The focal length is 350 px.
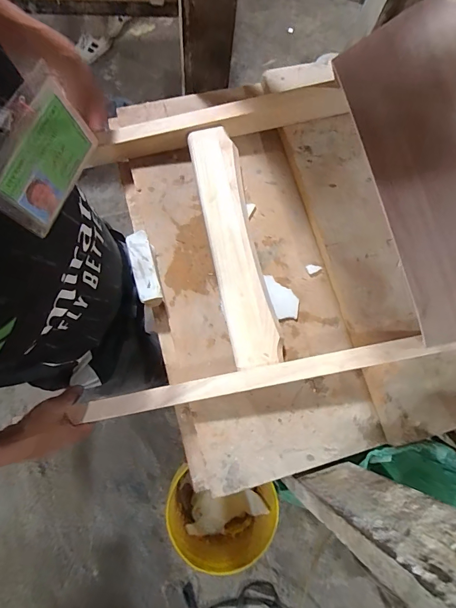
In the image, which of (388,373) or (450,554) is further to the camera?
(388,373)

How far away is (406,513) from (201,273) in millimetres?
455

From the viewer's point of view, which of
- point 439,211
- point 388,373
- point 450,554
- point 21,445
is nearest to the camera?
point 450,554

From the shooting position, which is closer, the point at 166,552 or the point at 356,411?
the point at 356,411

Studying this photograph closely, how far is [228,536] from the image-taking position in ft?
3.779

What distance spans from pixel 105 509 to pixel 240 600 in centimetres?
59.7

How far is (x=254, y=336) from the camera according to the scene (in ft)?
1.833

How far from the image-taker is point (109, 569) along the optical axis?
1.261m

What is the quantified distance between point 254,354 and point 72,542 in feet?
4.017

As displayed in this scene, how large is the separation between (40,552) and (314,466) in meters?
1.229

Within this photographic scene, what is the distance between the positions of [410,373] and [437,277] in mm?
223

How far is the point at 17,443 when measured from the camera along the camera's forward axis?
46.1 centimetres

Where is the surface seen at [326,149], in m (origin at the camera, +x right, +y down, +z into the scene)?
(0.195, -0.306, 0.692)

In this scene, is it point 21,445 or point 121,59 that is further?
point 121,59

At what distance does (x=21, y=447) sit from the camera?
0.469 meters

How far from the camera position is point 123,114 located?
0.705 meters

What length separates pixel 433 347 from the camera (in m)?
0.535

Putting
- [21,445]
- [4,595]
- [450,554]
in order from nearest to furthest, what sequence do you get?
[450,554]
[21,445]
[4,595]

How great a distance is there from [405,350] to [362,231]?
0.234 m

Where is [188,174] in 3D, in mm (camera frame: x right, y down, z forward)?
(-77, -252, 678)

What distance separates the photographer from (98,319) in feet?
1.678

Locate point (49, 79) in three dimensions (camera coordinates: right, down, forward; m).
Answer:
(-0.127, -0.159, 0.246)

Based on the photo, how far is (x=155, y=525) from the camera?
1302mm
